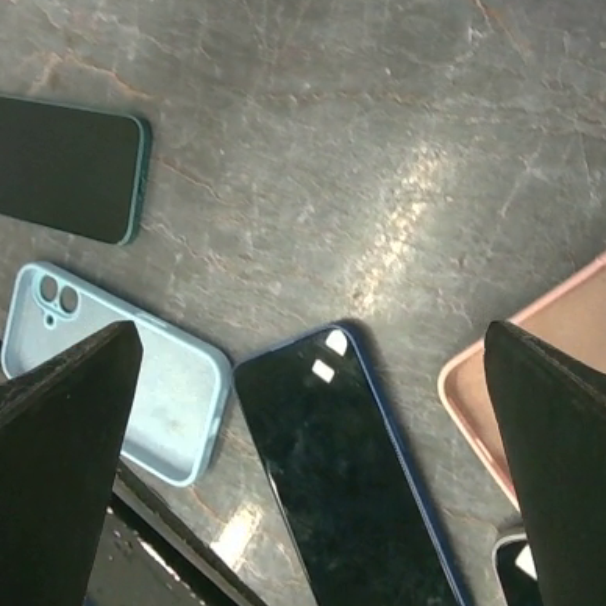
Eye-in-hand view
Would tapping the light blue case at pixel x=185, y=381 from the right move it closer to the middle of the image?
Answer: No
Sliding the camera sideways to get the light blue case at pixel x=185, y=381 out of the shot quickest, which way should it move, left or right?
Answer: Right
